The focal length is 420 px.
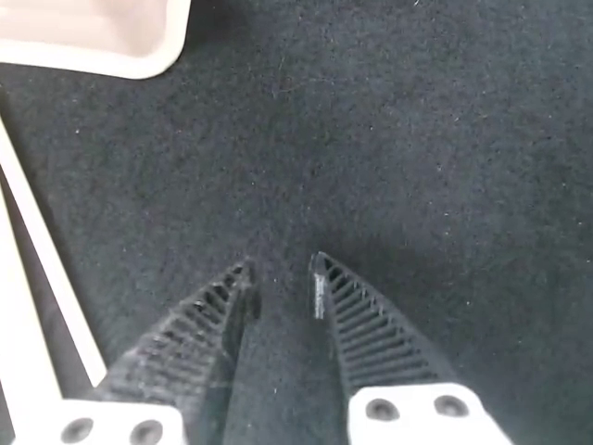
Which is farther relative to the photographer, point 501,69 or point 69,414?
point 501,69

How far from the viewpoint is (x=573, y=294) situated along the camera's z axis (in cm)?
15.5

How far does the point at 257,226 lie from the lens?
0.158 m

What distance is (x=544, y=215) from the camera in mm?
160

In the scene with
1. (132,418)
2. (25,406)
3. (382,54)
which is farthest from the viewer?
(382,54)

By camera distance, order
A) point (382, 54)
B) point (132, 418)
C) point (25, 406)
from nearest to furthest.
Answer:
point (132, 418) < point (25, 406) < point (382, 54)

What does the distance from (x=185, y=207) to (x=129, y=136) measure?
0.117ft

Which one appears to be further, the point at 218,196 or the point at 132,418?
the point at 218,196

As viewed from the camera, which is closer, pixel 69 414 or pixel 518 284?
pixel 69 414

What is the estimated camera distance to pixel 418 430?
0.239ft

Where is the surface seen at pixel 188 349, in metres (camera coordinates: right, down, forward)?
(-0.023, 0.029, 0.092)

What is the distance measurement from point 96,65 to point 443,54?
0.137 m

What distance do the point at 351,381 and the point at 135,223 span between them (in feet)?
0.343

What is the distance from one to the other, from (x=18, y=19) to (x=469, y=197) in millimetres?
184

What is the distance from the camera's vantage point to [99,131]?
0.536 feet

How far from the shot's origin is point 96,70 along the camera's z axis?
0.166m

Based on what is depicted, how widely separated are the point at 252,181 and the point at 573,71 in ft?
0.445

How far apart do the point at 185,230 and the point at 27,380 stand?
0.073 m

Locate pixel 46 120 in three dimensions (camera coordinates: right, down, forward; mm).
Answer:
(-95, -37, 164)

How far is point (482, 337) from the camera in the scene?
0.153 metres

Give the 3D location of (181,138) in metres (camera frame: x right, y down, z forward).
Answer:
(-0.043, -0.030, 0.163)

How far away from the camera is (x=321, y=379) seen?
0.150m

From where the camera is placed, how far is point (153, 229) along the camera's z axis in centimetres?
15.8
